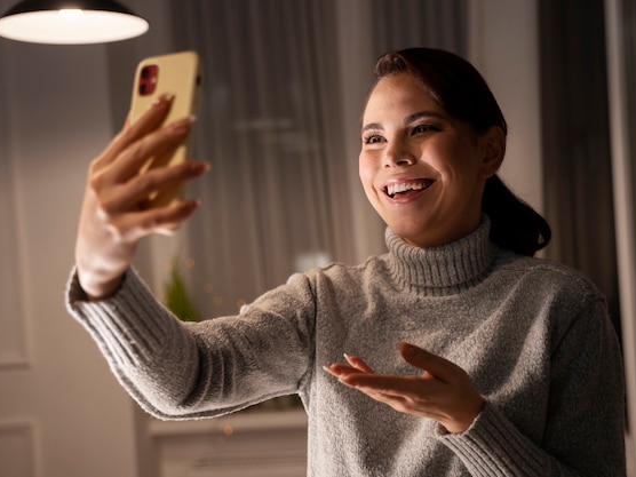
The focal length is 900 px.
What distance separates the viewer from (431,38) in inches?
125

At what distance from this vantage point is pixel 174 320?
43.0 inches

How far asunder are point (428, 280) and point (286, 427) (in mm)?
2149

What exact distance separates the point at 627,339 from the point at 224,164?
5.33 feet

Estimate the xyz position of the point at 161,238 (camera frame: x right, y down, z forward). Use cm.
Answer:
(-60, 0, 349)

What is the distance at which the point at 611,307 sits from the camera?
9.70 ft

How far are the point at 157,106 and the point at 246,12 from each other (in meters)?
2.52

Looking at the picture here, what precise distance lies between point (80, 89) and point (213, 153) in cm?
54

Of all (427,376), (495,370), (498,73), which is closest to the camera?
(427,376)

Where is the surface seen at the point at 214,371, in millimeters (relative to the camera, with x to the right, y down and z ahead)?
(-136, 174, 1187)

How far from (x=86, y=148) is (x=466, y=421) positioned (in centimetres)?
239

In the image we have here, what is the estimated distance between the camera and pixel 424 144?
1.28 metres

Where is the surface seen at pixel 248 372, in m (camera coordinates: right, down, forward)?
(-0.10, 0.19, 1.25)

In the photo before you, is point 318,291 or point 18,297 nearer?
point 318,291

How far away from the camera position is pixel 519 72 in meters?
2.74

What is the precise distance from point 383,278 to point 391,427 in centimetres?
24

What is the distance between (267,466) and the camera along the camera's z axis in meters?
3.34

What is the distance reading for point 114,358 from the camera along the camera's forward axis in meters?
1.07

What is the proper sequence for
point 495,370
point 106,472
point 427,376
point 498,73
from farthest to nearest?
point 106,472 → point 498,73 → point 495,370 → point 427,376

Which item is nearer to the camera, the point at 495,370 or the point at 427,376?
the point at 427,376

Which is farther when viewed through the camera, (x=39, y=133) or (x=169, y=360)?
(x=39, y=133)

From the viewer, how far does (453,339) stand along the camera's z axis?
4.23 feet

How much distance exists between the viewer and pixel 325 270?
144cm
